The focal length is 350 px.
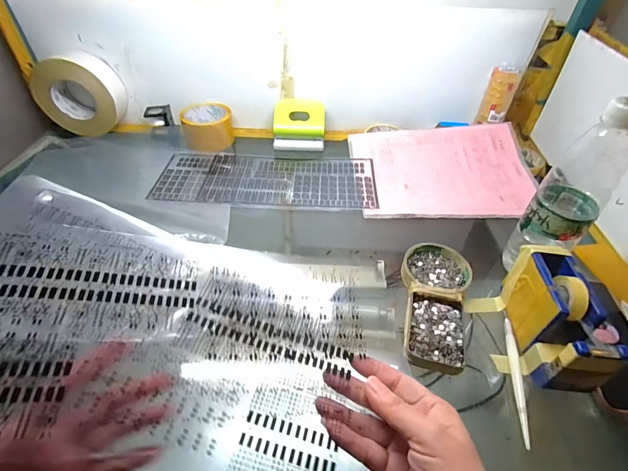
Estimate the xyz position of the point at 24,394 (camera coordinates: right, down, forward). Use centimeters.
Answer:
(-17.5, 9.6, 21.0)

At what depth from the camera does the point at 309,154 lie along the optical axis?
28.33 inches

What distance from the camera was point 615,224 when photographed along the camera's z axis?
511 mm

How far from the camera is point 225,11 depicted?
88.6 centimetres

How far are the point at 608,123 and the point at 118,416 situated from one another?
1.562 ft

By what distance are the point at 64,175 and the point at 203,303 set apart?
22.66 inches

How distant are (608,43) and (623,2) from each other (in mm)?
338

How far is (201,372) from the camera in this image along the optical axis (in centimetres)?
24.8

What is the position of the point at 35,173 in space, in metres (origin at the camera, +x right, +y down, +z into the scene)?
(-0.506, -0.113, 0.632)

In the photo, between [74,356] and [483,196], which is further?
[483,196]

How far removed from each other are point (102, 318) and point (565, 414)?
60.5 centimetres

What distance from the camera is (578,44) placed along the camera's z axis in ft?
1.949

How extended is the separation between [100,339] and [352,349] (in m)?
0.187

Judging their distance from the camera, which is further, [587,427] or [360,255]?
[360,255]

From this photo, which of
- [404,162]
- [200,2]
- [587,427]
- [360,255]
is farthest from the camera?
[200,2]

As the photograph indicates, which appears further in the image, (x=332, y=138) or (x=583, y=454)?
(x=332, y=138)

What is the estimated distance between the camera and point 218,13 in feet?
2.861

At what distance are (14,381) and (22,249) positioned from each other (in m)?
0.093

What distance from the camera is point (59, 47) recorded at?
2.107 ft

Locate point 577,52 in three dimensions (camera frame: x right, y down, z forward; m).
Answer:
(0.453, -0.315, 0.597)

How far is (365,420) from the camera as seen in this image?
257 mm

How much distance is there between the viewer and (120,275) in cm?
26.5

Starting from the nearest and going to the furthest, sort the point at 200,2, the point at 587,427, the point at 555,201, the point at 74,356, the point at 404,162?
the point at 74,356, the point at 555,201, the point at 587,427, the point at 404,162, the point at 200,2
